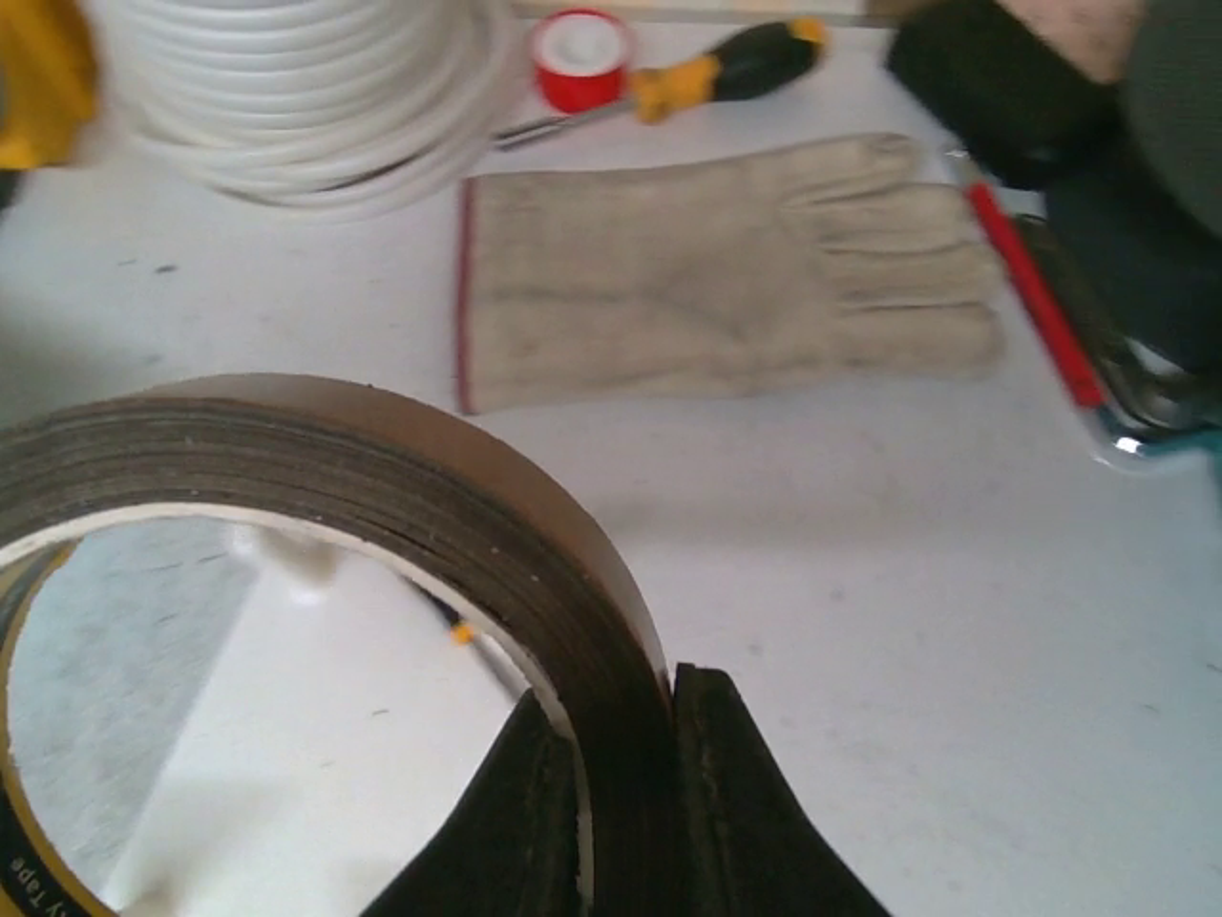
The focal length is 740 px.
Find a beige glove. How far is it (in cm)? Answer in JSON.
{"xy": [760, 272], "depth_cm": 33.2}
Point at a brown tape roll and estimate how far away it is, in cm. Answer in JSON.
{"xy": [363, 469], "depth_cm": 6.9}
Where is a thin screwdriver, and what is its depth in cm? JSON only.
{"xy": [760, 58], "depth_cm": 37.7}
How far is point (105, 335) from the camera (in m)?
0.336
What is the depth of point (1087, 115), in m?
0.358
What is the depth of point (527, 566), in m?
0.072
